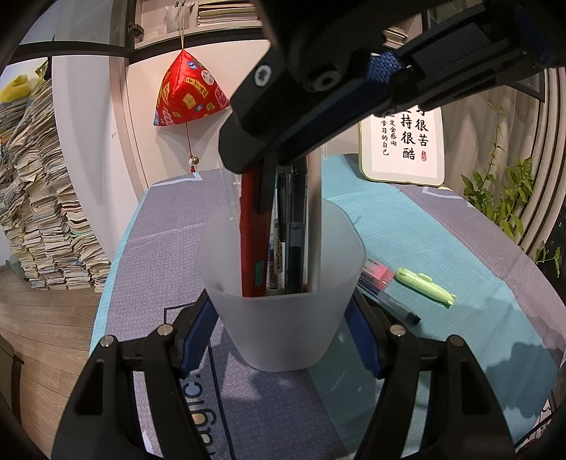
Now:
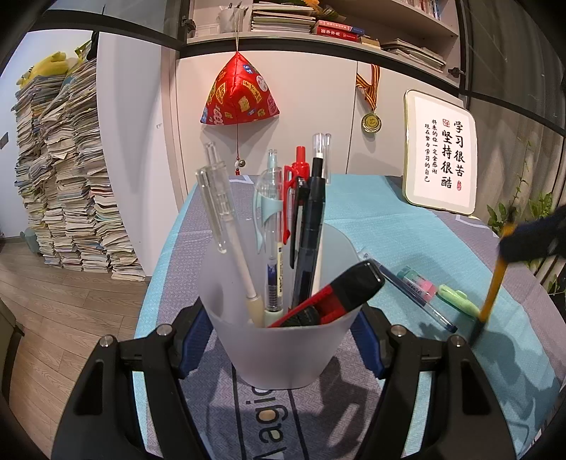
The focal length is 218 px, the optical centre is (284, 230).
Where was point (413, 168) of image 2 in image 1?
[368, 142]
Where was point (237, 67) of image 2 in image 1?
[182, 65]
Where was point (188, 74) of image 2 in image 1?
[137, 80]
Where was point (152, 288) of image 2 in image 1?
[103, 297]
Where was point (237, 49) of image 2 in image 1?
[183, 46]
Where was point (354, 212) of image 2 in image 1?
hidden
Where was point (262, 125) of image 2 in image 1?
[214, 119]
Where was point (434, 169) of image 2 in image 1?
[393, 141]
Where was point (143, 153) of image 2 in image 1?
[103, 164]
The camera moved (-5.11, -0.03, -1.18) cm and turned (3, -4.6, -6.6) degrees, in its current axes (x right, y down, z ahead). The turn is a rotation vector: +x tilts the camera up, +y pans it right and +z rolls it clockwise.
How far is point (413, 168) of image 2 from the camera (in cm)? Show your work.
In image 1: (368, 142)
Lens distortion: too large to triangulate
Depth by eye ≈ 34.3 cm
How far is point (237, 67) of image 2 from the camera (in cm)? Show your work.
In image 1: (182, 65)
Lens distortion: too large to triangulate
Depth by eye ≈ 39.5 cm
